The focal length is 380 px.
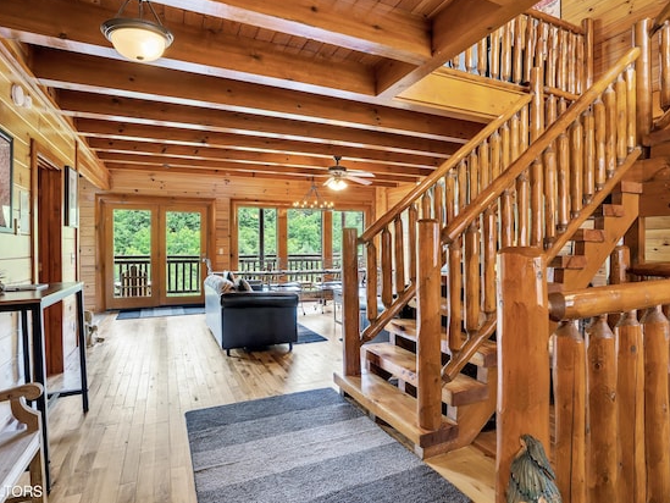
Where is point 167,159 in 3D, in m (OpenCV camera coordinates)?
(-2.61, -1.44, 5.91)

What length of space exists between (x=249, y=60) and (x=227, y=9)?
0.73 metres

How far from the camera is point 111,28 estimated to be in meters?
1.84

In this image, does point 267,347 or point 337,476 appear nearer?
point 337,476

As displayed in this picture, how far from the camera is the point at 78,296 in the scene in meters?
2.70

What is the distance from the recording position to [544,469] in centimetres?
83

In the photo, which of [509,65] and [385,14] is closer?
[385,14]

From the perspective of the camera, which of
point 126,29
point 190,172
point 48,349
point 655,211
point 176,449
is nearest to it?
point 126,29

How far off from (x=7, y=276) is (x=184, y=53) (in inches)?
72.4

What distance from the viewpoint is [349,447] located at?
7.37 feet

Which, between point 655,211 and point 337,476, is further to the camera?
point 655,211

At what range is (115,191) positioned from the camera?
6.75 m

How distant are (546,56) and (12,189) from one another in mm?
4767

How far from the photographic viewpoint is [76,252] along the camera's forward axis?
417 cm

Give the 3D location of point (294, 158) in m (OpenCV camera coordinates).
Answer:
(-0.64, -1.46, 6.00)

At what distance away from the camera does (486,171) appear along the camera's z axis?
121 inches

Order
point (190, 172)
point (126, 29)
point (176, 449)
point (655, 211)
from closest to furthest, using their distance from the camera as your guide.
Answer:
point (126, 29), point (176, 449), point (655, 211), point (190, 172)

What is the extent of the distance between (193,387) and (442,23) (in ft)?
10.8

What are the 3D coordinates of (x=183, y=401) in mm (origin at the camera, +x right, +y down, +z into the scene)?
(-1167, 1152, 2909)

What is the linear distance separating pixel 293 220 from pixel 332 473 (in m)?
6.58

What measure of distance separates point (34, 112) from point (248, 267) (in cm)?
524

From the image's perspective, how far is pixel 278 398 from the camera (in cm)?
296

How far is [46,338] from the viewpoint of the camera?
3.42 metres
